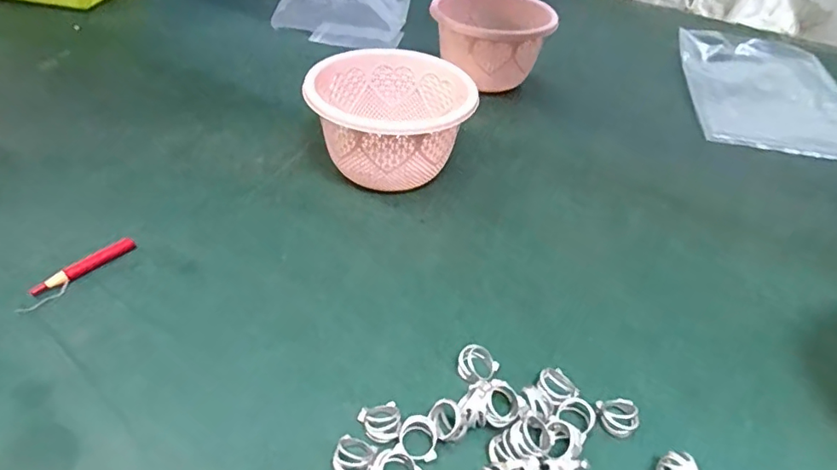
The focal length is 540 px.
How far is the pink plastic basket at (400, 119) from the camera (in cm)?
50.6
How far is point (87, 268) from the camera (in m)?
0.389
